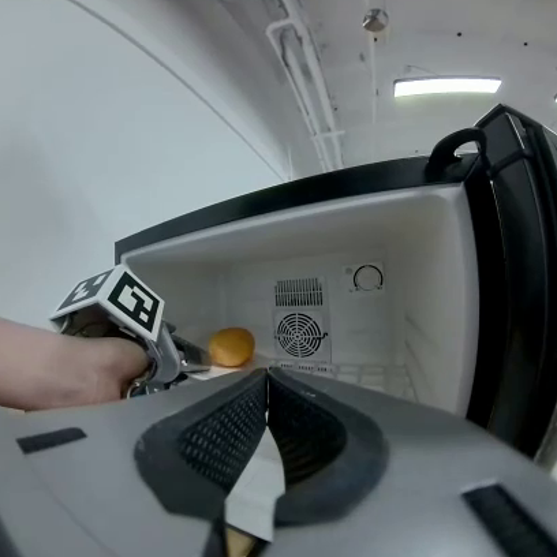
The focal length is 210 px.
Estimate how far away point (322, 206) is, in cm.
13.1
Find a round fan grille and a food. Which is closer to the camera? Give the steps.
Round fan grille: pixel (301, 337), depth: about 33.1 cm
Food: pixel (231, 347), depth: about 28.5 cm
Comparison: 28.5 < 33.1
Closer: food
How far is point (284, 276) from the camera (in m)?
0.358
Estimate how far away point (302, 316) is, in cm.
33.7
